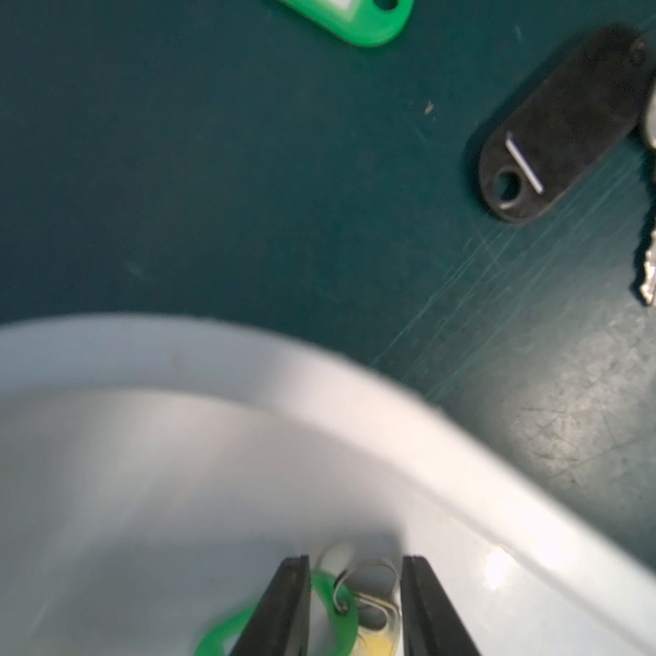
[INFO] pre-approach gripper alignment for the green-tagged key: 0.2 centimeters to the right / 11.2 centimeters up
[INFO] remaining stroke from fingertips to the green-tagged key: 4.0 centimeters
